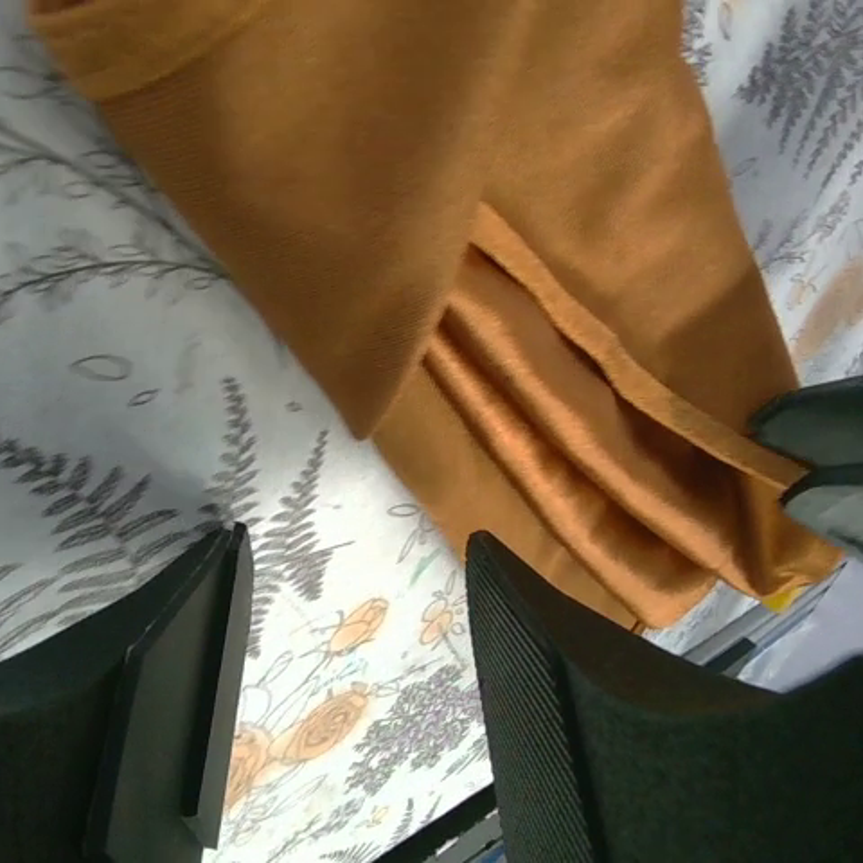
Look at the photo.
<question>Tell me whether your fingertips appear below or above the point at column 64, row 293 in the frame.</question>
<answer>below</answer>
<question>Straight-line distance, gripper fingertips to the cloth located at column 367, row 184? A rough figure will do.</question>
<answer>0.07 m</answer>
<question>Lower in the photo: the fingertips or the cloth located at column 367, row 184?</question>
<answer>the fingertips</answer>
